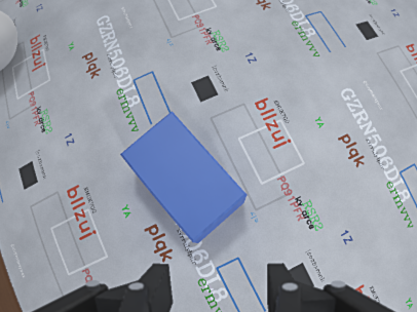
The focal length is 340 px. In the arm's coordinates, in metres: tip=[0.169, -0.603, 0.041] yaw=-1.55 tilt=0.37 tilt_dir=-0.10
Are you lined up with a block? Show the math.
Block: at (184, 177)
Where the gripper would land: (223, 265)
Gap right in the image ≈ -0.024 m
Gap up in the image ≈ 0.059 m
Image right, in the arm's axes = (cos(yaw), sin(yaw)) = (cos(-1.55), sin(-1.55)) = (0.021, -1.000)
Image up, in the arm's axes = (-sin(yaw), cos(yaw)) = (1.000, 0.021)
Move = gap right × image right + gap up × image up = -0.024 × (0.021, -1.000) + 0.059 × (1.000, 0.021) = (0.058, 0.025) m
New position = tip + move = (0.169, -0.603) + (0.058, 0.025) = (0.227, -0.578) m
Length of the move = √(0.058² + 0.025²) = 0.063 m
Lined up (within 0.02 m)? 0.063 ≥ 0.02, so no
